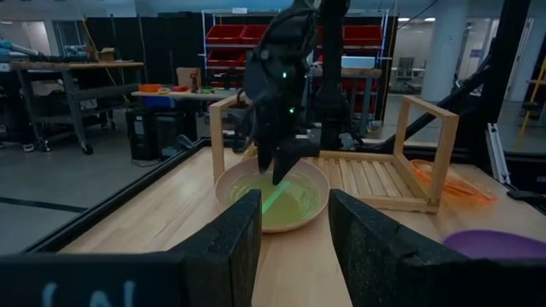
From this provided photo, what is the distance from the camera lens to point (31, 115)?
10.931 feet

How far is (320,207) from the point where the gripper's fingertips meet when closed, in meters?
0.354

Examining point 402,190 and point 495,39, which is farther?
point 495,39

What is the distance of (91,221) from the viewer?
0.424 m

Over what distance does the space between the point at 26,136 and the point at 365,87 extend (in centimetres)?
413.4

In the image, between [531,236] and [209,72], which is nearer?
[531,236]

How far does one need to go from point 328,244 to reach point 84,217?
0.373m

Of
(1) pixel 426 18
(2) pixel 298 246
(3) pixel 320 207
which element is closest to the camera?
(2) pixel 298 246

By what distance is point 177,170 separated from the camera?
644 millimetres

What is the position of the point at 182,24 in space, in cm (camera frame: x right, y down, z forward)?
(-123.4, -177.0, 367.5)

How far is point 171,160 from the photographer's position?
0.653m

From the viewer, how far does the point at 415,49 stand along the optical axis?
3819 mm

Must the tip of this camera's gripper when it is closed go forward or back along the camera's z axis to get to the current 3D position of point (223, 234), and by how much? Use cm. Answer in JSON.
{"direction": "back", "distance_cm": 4.1}

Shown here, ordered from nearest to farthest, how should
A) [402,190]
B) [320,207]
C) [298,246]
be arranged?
[298,246]
[320,207]
[402,190]

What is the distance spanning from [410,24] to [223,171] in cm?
423.0

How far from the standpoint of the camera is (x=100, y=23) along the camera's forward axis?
152.06 inches

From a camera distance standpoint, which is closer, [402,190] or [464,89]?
[402,190]

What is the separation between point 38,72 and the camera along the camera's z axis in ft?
11.166

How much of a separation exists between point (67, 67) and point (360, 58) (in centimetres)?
326.1

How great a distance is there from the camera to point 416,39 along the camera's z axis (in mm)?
3785

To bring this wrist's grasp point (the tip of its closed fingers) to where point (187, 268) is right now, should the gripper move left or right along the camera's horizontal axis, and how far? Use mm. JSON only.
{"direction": "left", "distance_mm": 22}

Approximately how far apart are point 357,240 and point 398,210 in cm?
44.5

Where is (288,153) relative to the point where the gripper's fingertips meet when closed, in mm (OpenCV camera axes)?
(11, -24, 314)

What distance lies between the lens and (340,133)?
2.447ft

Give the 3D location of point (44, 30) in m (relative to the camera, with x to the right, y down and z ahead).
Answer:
(-3.438, -1.883, 4.079)

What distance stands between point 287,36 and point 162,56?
3978 mm

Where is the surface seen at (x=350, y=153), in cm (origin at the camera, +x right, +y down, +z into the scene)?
(19.2, -0.8, 70.6)
